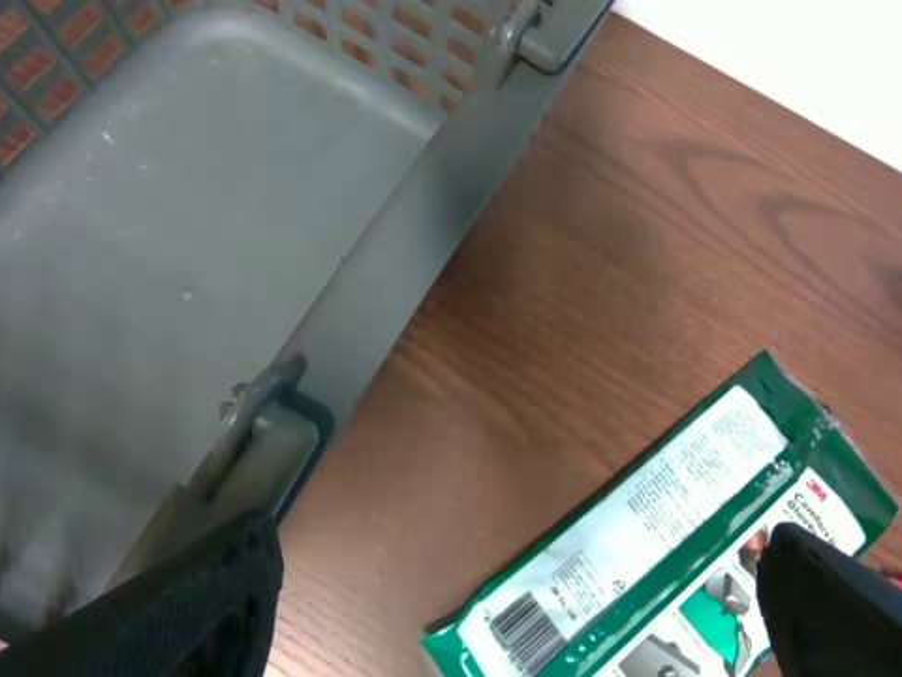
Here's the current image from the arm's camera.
Q: Say whether I should move up or down, in my camera's view, to point at the green packet.
A: down
Q: Compared with the jaws, is the green packet on the left or the right?
A: right
Q: how far forward along the gripper's axis is the green packet relative to the finger tips
A: 0.182 metres
